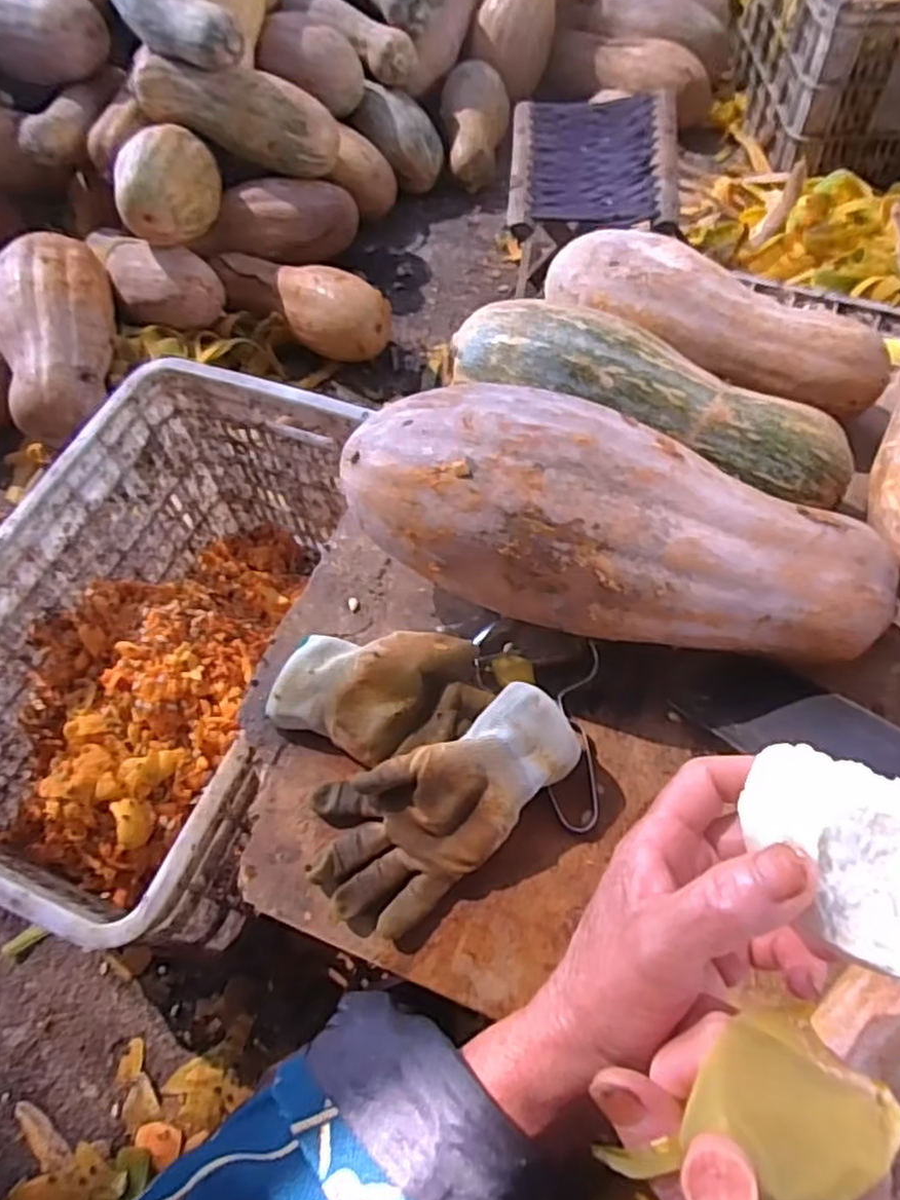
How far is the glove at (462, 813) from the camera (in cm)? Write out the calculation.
Opposite edges: (334, 908), (547, 694)
Actual size ≈ 20.2 cm
Apparent size = √((547 - 334)² + (908 - 694)²) = 302 px
Focal length ≈ 720 px
Depth = focal length × actual size / apparent size = 720 × 20.2 / 302 = 48.2 cm
